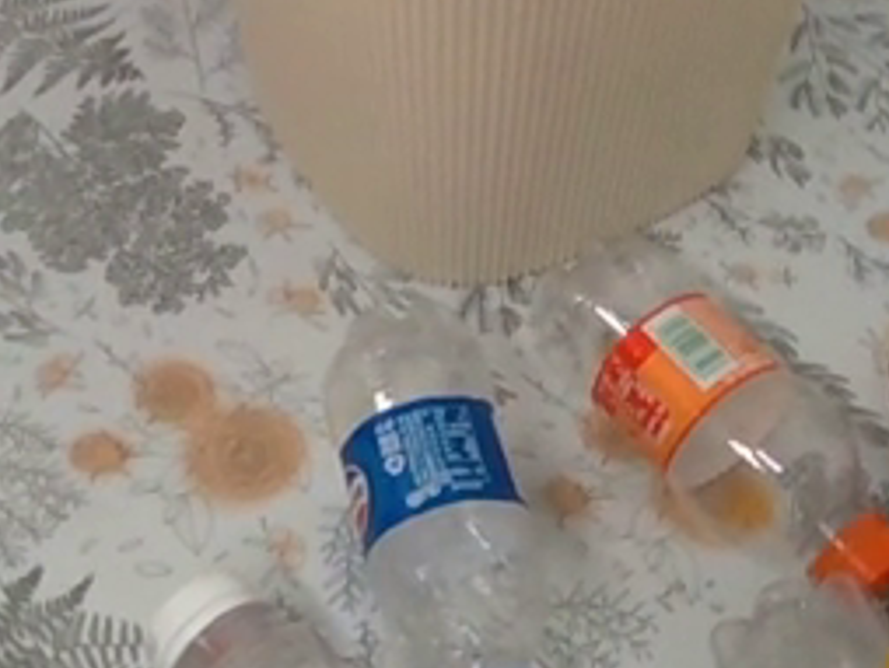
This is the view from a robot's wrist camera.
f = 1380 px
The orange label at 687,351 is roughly 37 mm across.
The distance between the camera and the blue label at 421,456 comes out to 454 mm.
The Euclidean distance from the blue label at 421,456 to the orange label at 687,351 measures 100 mm.
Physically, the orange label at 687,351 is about 52 mm in length.
